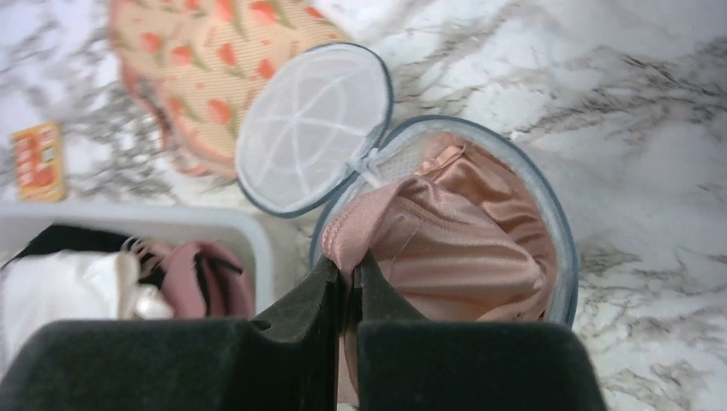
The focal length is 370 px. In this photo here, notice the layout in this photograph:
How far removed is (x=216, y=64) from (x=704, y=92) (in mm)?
411

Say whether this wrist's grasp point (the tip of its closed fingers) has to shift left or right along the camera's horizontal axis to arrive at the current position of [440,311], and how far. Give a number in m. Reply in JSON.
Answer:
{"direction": "right", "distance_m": 0.038}

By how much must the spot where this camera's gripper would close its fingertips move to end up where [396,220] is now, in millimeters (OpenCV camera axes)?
(19, -13, -1)

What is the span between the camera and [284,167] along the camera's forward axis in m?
0.30

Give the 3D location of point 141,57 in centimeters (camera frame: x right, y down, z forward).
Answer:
(-23.5, -15.8, 38.5)

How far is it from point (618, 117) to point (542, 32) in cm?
9.0

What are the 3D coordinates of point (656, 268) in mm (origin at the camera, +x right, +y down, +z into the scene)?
(213, 44, 270)

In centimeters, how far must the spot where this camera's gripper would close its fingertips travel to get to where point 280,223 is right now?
23.6

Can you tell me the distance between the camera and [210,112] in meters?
0.37

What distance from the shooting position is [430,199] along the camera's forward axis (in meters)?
0.16

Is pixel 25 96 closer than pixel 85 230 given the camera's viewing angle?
No

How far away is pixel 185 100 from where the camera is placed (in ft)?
1.21

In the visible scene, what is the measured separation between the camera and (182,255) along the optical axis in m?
0.32

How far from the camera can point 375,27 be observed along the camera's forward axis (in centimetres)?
34.6

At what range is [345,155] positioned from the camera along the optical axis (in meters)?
0.27

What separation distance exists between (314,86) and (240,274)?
6.39 inches

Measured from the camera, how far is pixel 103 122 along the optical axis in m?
0.46

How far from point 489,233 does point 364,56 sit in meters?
0.19

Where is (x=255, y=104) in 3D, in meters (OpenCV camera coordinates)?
(-0.102, -0.095, 0.340)

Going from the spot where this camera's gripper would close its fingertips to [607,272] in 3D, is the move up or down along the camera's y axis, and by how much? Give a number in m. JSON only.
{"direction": "down", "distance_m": 0.031}

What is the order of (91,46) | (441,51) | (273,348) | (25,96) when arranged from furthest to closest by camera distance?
(25,96)
(91,46)
(441,51)
(273,348)

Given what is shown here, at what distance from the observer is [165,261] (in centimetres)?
36.0

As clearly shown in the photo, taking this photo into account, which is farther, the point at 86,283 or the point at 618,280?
the point at 86,283

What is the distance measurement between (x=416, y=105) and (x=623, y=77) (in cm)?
16.0

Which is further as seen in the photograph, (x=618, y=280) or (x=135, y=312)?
(x=135, y=312)

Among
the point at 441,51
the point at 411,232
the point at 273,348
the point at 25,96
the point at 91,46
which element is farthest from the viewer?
the point at 25,96

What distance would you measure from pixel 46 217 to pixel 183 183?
12.4cm
